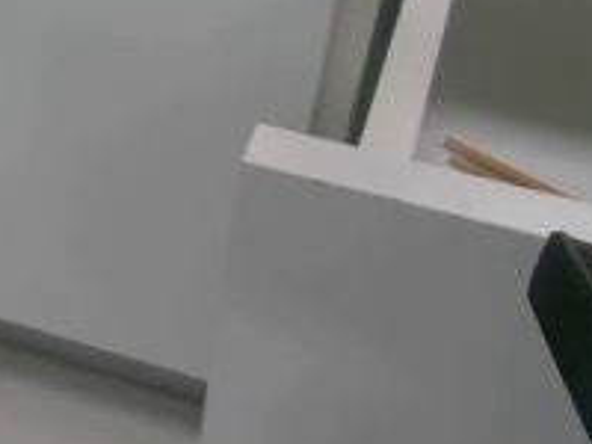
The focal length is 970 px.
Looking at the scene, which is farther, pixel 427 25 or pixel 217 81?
pixel 217 81

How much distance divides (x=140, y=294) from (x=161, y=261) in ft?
0.13

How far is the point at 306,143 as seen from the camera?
0.26m

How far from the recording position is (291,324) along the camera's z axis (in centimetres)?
29.6

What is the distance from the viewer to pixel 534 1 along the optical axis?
2.192 ft

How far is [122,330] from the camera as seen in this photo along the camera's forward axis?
2.328 ft

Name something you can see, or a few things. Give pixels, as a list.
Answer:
- chopsticks (504, 170)

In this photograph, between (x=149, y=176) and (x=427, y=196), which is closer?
(x=427, y=196)

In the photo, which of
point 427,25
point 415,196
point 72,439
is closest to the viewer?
point 415,196

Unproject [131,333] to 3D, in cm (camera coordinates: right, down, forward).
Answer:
(-12.2, 8.2, 70.6)

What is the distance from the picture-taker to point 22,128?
0.60 metres

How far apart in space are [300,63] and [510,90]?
0.14 meters

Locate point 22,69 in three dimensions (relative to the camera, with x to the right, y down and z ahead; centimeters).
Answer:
(-16.3, -9.1, 56.5)

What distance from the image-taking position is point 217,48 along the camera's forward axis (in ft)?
1.74

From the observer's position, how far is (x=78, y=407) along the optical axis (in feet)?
2.64

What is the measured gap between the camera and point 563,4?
0.67 m

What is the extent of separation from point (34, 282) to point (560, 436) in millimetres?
476

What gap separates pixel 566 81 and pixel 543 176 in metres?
0.09
